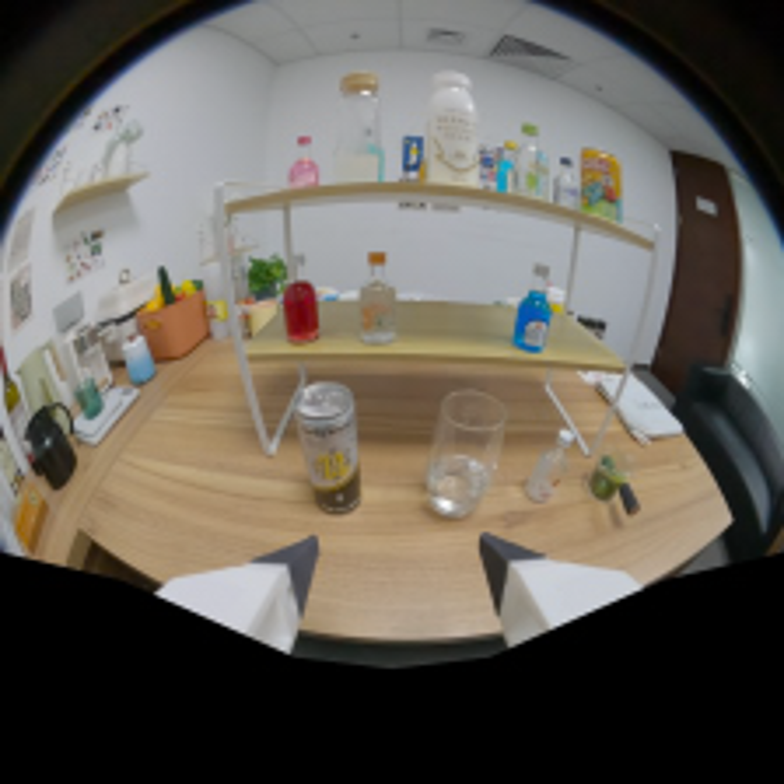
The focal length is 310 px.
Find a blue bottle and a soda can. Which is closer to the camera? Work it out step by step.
Blue bottle: pixel (533, 327), depth ≈ 30.4 cm
Soda can: pixel (323, 411), depth ≈ 25.6 cm
Compare the depths: 25.6 < 30.4
Closer to the camera: soda can
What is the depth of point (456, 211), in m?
1.728
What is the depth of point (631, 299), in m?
1.934
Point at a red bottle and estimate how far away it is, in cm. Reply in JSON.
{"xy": [299, 309], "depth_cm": 30.7}
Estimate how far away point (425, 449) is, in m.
0.418
